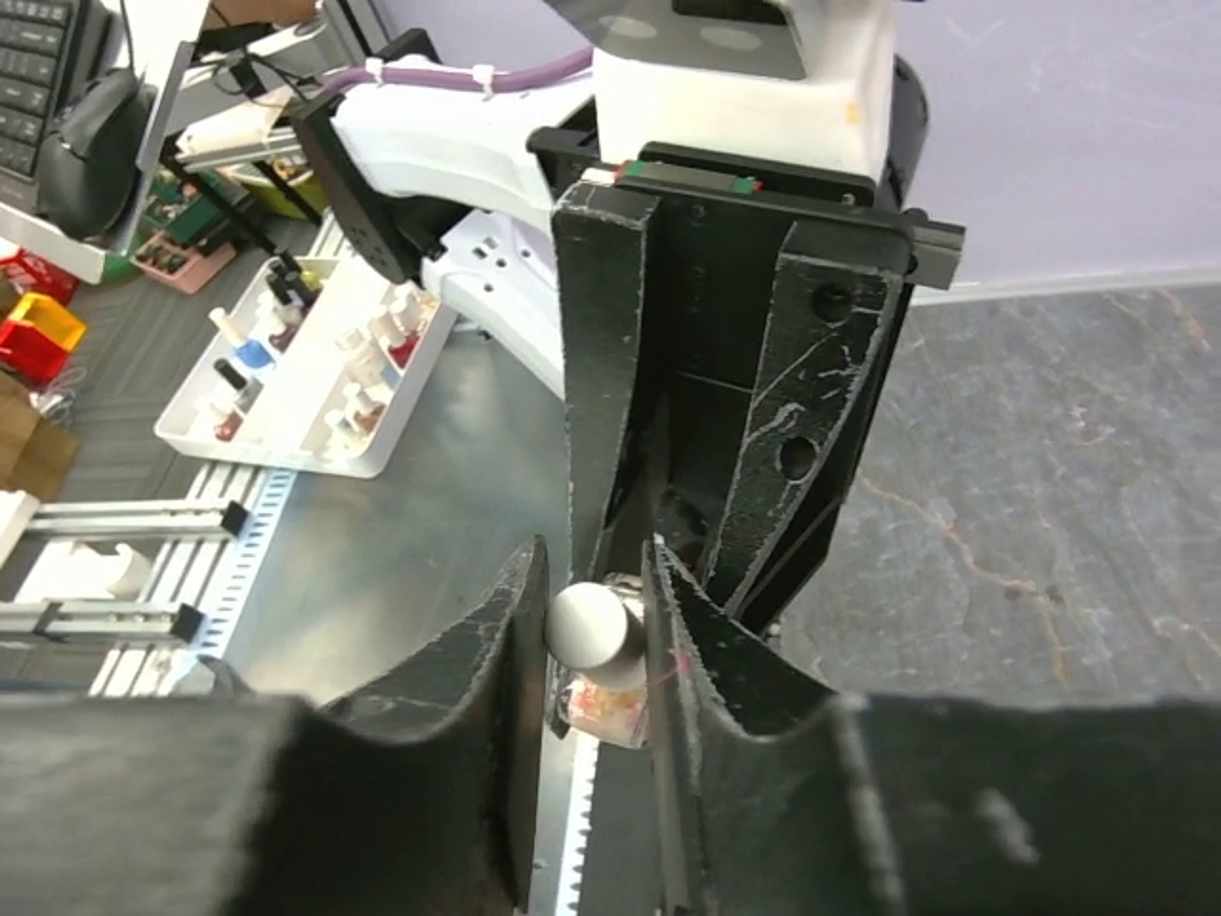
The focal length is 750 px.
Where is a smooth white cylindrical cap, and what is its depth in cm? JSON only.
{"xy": [596, 638], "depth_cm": 13.0}
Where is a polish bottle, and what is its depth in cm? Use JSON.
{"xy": [252, 353], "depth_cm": 80.2}
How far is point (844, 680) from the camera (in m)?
0.514
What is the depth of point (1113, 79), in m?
0.556
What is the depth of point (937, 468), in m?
0.585
